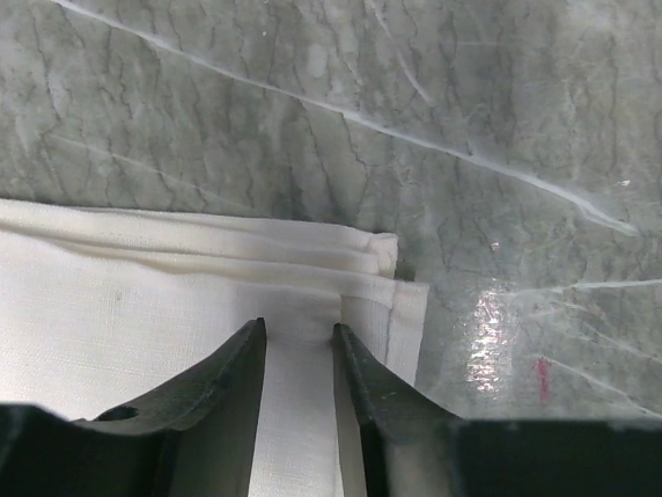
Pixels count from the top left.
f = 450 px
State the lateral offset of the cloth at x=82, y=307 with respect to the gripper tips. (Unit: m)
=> 0.080 m to the left.
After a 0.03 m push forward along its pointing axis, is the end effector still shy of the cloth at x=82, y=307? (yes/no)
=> No.
